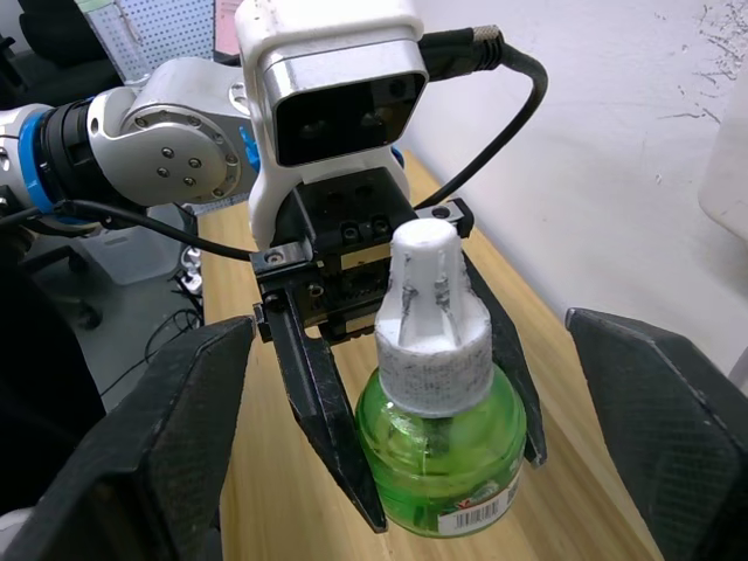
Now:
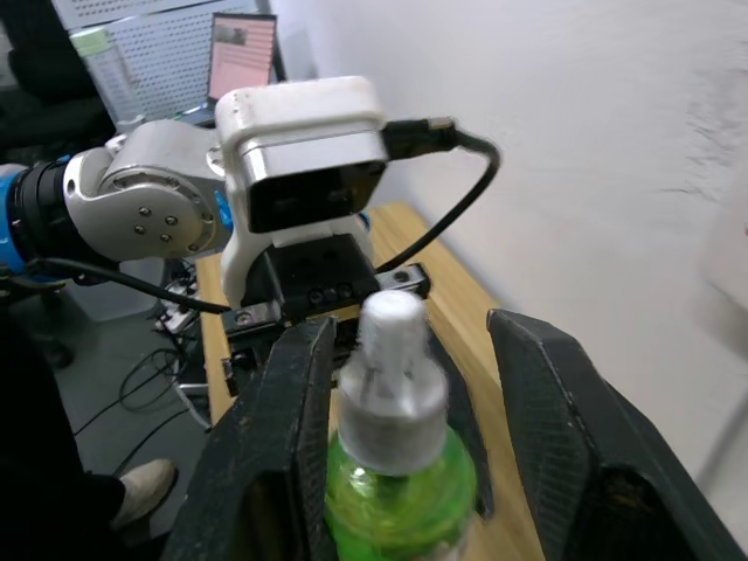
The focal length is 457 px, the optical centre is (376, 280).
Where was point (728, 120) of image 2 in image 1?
[745, 27]
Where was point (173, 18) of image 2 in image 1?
out of view
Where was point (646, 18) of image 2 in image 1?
out of view
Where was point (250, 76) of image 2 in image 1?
hidden
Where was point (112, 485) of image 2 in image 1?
hidden
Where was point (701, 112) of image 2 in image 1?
[715, 22]
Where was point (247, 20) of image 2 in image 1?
out of view
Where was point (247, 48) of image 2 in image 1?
out of view
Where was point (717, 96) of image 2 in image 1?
out of view
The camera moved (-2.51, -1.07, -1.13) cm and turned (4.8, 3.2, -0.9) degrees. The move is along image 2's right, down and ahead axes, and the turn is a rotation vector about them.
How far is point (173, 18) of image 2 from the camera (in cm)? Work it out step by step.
In image 1: out of view, so can't triangulate
Depth by eye ≈ 96.8 cm
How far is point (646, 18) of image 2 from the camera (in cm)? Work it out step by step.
In image 1: out of view, so can't triangulate
Depth by eye ≈ 25.1 cm
